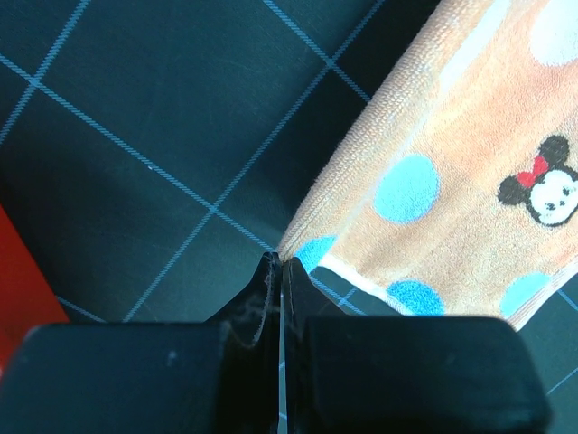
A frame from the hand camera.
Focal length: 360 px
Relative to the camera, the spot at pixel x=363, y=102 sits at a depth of 19.8 cm.
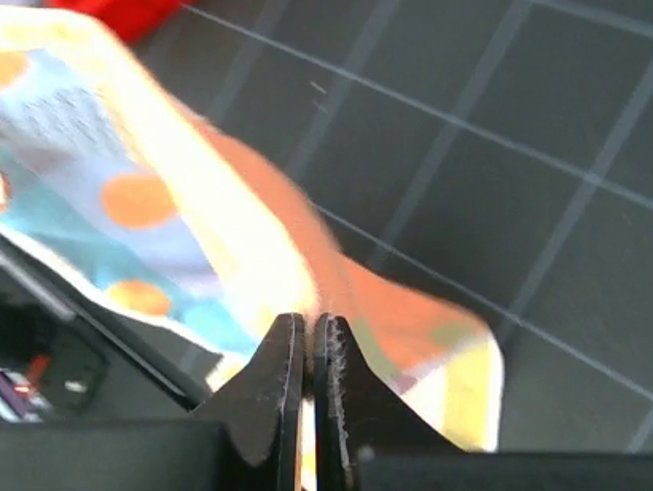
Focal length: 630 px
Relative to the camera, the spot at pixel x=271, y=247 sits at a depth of 15.8 cm.
